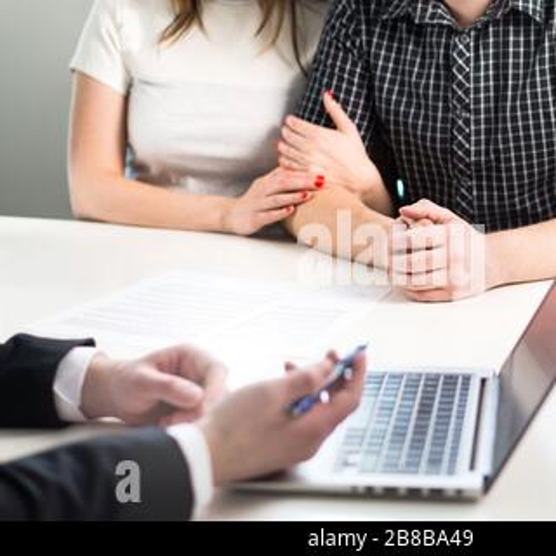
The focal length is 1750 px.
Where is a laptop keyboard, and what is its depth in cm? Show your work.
Pixel: (407, 424)
Edge pixels: (337, 459), (475, 379)
Size in the image = √((475 - 337)² + (459 - 379)²) = 160 px
True size ≈ 13.3 cm
Depth = focal length · true size / size in the image = 1750 · 13.3 / 160 = 145.5 cm
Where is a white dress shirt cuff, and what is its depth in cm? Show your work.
Pixel: (195, 463)
Edge pixels: (186, 424), (205, 506)
Size in the image = √((205 - 186)² + (506 - 424)²) = 84 px
True size ≈ 6.4 cm
Depth = focal length · true size / size in the image = 1750 · 6.4 / 84 = 133.3 cm
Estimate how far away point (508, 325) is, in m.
1.80
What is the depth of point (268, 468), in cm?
136.3
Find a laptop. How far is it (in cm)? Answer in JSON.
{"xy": [464, 403], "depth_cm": 152.6}
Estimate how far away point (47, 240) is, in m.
2.20
